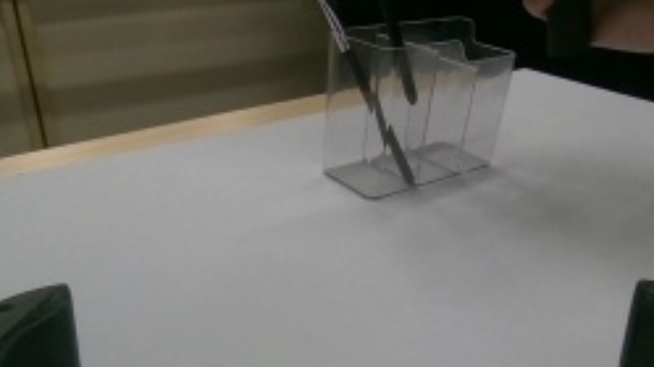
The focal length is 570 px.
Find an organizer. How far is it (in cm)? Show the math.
Pixel: (445, 119)
Opposite edges: (418, 22), (418, 184)
Apparent size = 184 - 22 = 162 px
Real size: about 12.0 cm
Depth = focal length * real size / apparent size = 570 * 12.0 / 162 = 42.2 cm
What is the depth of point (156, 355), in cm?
25.5
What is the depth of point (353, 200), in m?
0.391
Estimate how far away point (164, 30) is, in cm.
150.8
